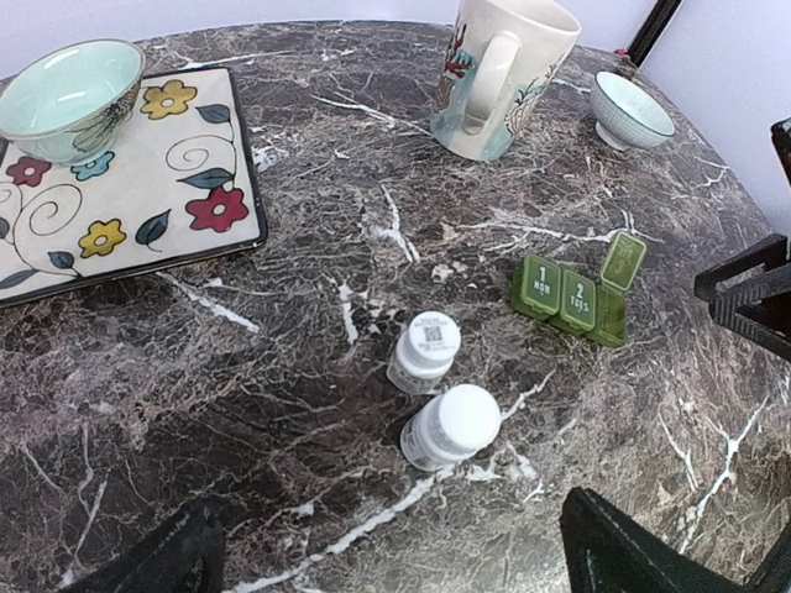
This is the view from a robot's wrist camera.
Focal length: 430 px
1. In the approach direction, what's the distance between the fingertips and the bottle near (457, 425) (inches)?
2.8 inches
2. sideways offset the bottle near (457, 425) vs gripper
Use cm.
right: 2.7 centimetres
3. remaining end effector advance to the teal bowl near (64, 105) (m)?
0.211 metres
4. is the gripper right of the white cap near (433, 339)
no
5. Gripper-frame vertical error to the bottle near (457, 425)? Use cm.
down: 2.9 centimetres
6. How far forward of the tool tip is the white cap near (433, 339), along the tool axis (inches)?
4.3 inches
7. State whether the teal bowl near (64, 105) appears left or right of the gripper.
left
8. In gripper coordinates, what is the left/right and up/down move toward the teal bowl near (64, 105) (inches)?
left: 9.8 inches and up: 4.9 inches
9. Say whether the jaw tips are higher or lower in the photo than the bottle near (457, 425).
lower
